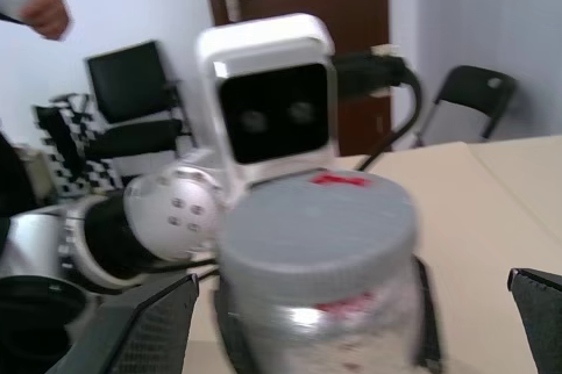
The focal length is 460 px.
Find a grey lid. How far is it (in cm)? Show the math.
Location: (307, 242)
Edge pixels: (219, 242), (416, 233)
Apparent size = sqrt((416 - 219)**2 + (242 - 233)**2) = 197 px
Real size ~ 4.8 cm
Depth = focal length * real size / apparent size = 460 * 4.8 / 197 = 11.2 cm
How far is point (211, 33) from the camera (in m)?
0.159
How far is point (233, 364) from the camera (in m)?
0.126
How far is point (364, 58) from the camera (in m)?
0.179
